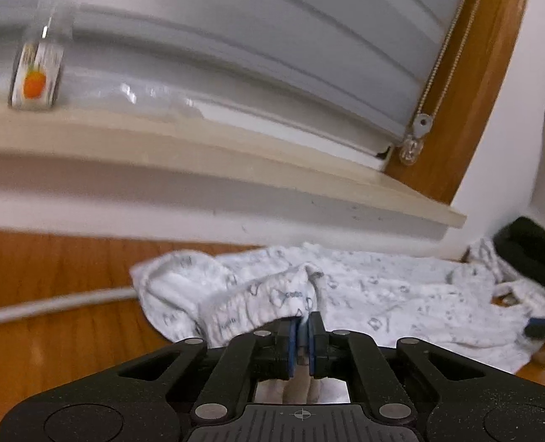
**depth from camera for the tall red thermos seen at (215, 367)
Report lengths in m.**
I can't find the tall red thermos in this picture.

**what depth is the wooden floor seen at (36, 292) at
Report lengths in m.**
0.177 m.

